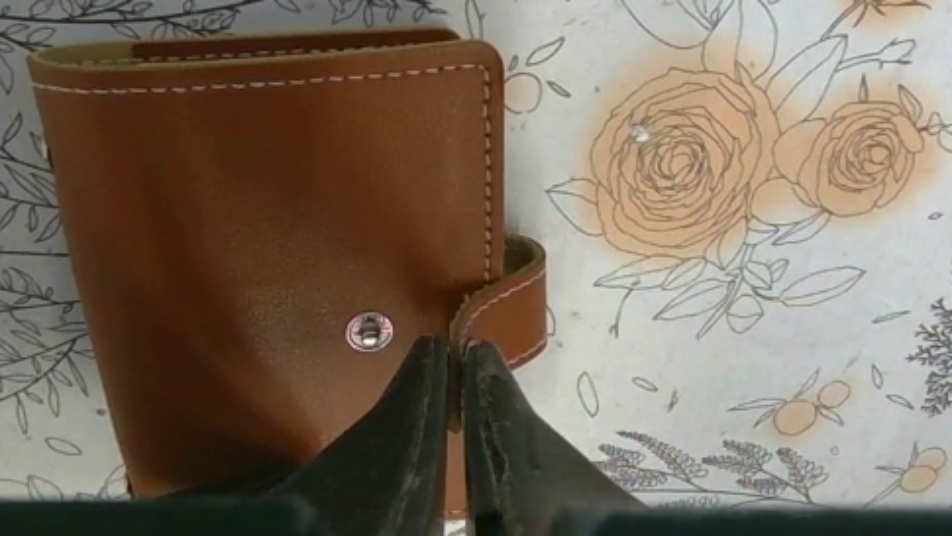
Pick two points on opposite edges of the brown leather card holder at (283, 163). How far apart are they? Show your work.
Actual size ≈ 7.6 cm
Edges: (77, 280), (502, 186)
Size in pixels = sqrt((502 - 77)^2 + (280 - 186)^2) = 435 px
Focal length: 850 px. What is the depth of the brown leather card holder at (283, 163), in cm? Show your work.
Distance = focal length * actual size / size in pixels = 850 * 7.6 / 435 = 14.9 cm
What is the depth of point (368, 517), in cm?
7.6
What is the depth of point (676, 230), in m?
0.180
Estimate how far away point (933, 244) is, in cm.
19.3
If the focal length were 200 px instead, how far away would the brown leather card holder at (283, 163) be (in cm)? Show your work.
Distance = focal length * actual size / size in pixels = 200 * 7.6 / 435 = 3.5 cm
